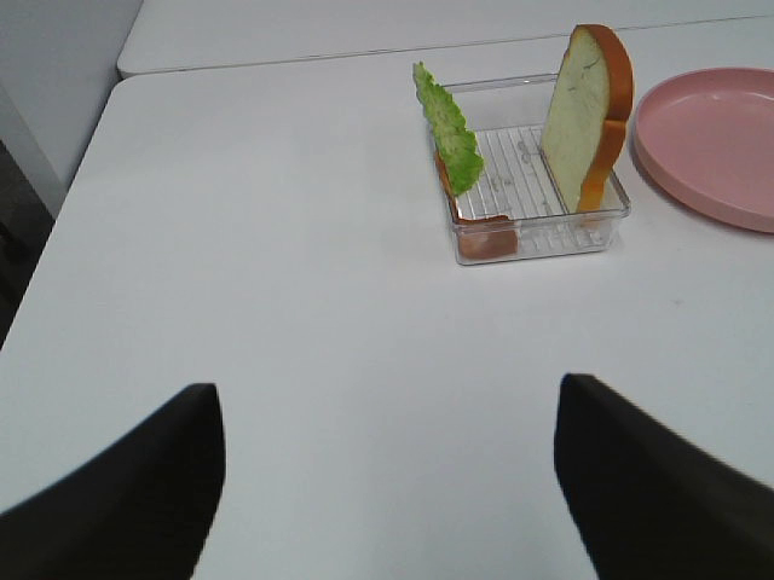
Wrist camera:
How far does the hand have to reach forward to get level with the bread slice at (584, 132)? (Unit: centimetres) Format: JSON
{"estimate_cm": 36.0}

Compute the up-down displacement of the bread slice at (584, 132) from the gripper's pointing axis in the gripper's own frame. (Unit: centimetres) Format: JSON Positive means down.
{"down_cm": -0.4}

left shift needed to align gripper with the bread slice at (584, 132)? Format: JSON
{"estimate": false}

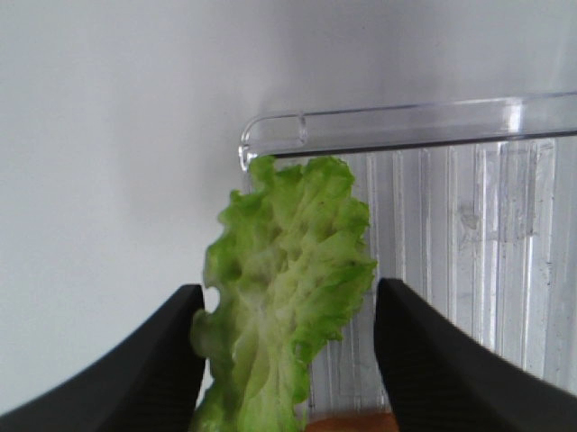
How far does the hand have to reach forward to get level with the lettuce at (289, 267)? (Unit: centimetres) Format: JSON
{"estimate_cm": 3.4}

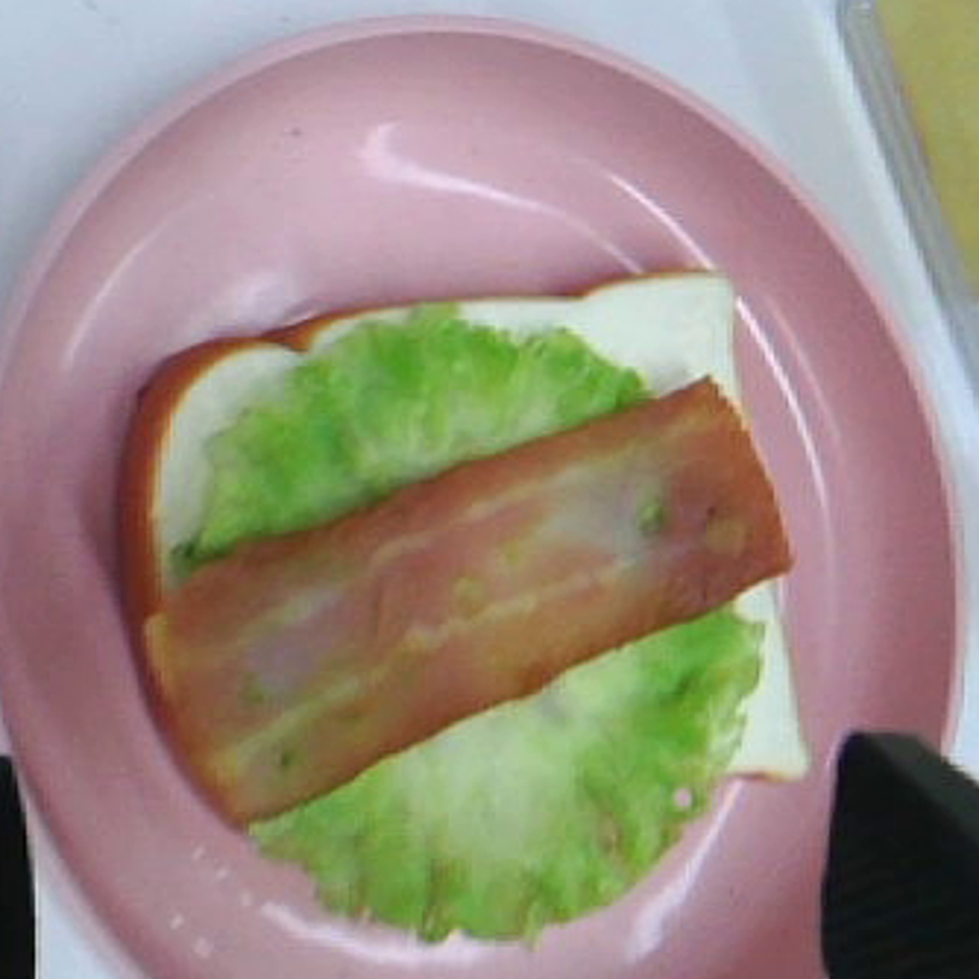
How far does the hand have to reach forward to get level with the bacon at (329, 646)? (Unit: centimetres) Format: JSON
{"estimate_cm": 11.7}

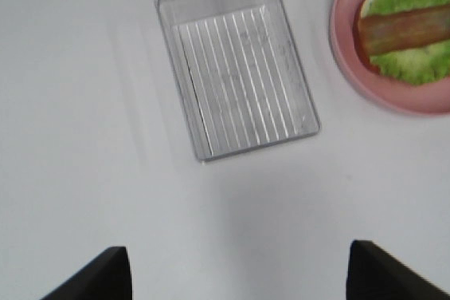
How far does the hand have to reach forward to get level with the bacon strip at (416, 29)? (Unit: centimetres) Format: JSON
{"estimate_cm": 35.5}

